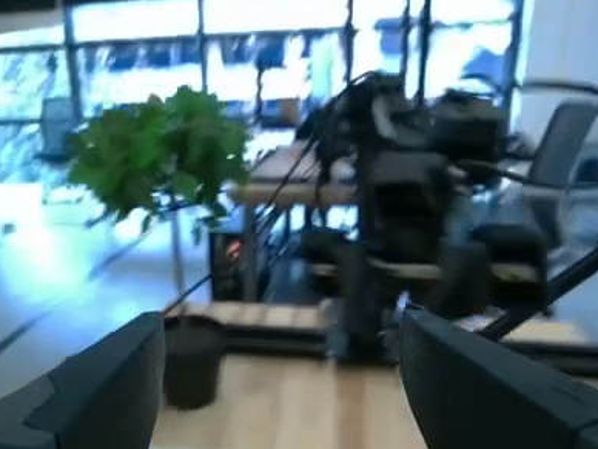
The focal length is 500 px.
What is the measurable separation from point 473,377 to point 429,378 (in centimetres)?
1.5

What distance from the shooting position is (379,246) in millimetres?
403

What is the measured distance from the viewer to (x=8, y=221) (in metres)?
4.00

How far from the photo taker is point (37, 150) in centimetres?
424.5

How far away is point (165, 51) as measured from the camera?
13.543ft

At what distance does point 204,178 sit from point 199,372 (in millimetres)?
262

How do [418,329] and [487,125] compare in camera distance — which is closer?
[418,329]

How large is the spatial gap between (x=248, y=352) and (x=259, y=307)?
6.07 inches

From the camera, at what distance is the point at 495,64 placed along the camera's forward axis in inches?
165.42

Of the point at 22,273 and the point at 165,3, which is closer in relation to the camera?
the point at 22,273

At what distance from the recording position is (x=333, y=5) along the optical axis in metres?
4.02

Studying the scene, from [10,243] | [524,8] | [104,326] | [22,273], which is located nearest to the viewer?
[104,326]

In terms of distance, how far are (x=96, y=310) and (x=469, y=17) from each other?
353.3cm

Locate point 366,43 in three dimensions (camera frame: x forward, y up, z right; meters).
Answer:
(4.094, 1.417, 0.506)

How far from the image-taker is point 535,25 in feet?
13.25

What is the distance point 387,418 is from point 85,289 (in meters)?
2.70

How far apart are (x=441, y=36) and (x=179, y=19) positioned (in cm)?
211.4

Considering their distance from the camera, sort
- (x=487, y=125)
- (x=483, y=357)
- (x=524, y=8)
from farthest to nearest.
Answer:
(x=524, y=8) → (x=487, y=125) → (x=483, y=357)

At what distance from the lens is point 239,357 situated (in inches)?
31.04

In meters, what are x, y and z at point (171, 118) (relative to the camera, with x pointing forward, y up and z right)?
(0.548, 0.118, -0.143)

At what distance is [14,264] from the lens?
3269mm

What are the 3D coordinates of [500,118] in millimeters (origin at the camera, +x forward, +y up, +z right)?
(417, 82, 154)
